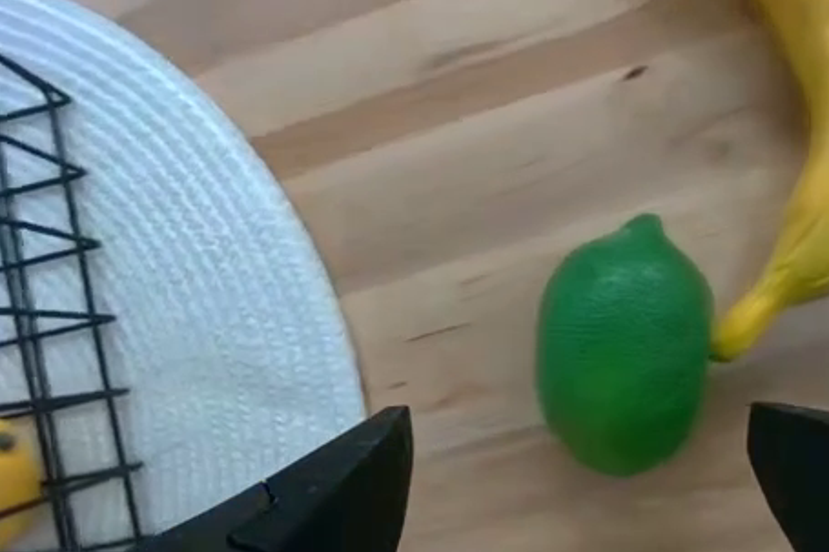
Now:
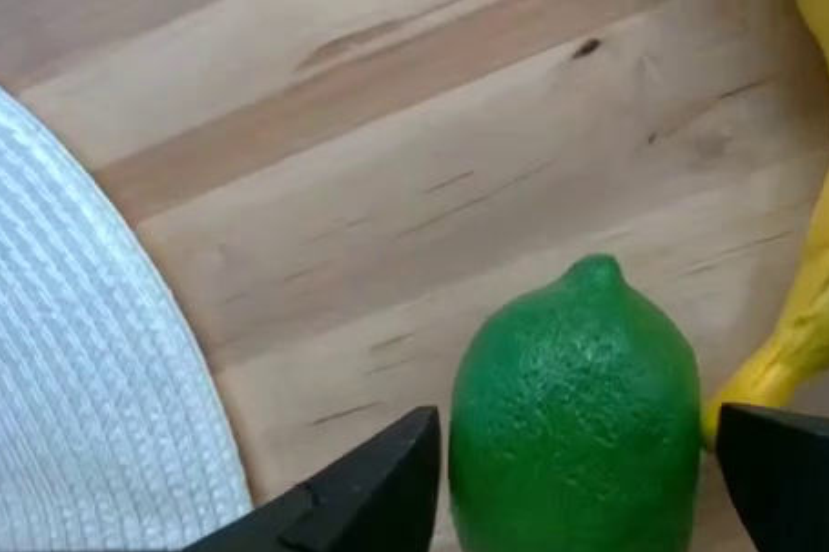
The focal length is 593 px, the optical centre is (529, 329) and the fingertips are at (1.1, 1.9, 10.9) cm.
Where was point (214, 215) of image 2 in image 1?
[345, 178]
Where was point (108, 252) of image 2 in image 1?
[260, 201]
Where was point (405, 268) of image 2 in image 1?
[490, 225]
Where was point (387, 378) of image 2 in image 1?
[472, 306]
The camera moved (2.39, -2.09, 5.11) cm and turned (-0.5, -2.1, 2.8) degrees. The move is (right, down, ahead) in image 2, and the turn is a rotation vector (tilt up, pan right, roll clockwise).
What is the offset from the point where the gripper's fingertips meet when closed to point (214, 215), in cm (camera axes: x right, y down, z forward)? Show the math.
Match in image 1: (345, 178)
Lens distortion: small
With the camera's turn undone = (345, 178) rotated by (0.5, 2.1, -2.8) degrees = (361, 183)
Shift in x = 361 - 214 = 147 px
Pixels from centre = 361 - 529 = -168 px
Depth = (focal length · move right - pixels from centre · move ahead) / shift = (593 · 2.39 - (-168) · 5.11) / 147 = (1417.27 - (-858.48)) / 147 = 2275.75 / 147 = 15.5 cm
Right of the camera = (x - centre x) · depth / focal length = (214 - 529) · 15.5 / 593 = -8.2 cm
Down from the camera = (y - centre y) · depth / focal length = (215 - 329) · 15.5 / 593 = -3.0 cm
Offset = (right, down, depth) - fingertips = (-8.2, -3.0, 15.5) - (1.1, 1.9, 10.9) = (-9.3, -4.9, 4.6) cm
Would the fingertips close on that exact spot? no
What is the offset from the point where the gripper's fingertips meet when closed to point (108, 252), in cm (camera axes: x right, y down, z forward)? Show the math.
Match in image 1: (260, 201)
Lens distortion: small
With the camera's turn undone = (260, 201) rotated by (0.5, 2.1, -2.8) degrees = (279, 210)
Shift in x = 279 - 108 = 171 px
Pixels from centre = 279 - 529 = -250 px
Depth = (focal length · move right - pixels from centre · move ahead) / shift = (593 · 2.39 - (-250) · 5.11) / 171 = (1417.27 - (-1277.5)) / 171 = 2694.77 / 171 = 15.8 cm
Right of the camera ≈ -11.4 cm
Down from the camera ≈ -2.1 cm
Offset = (right, down, depth) - fingertips = (-11.4, -2.1, 15.8) - (1.1, 1.9, 10.9) = (-12.5, -4.0, 4.9) cm
Would the fingertips close on that exact spot? no
